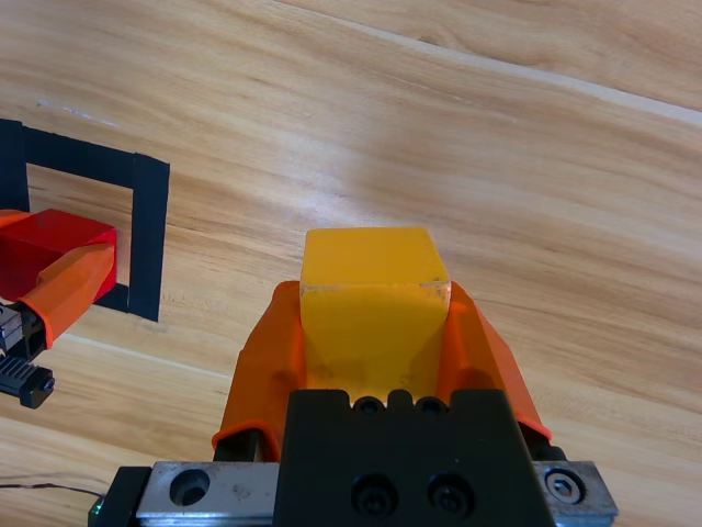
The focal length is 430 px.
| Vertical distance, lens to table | 22.5 centimeters |
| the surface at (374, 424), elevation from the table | 16.6 centimeters |
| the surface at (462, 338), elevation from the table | 12.8 centimeters |
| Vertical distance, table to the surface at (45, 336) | 8.0 centimeters |
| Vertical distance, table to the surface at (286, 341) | 13.2 centimeters |
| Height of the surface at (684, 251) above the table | 0.0 centimeters |
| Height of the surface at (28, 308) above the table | 8.3 centimeters |
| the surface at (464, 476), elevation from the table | 17.5 centimeters |
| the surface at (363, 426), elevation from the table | 16.7 centimeters |
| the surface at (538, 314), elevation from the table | 0.0 centimeters |
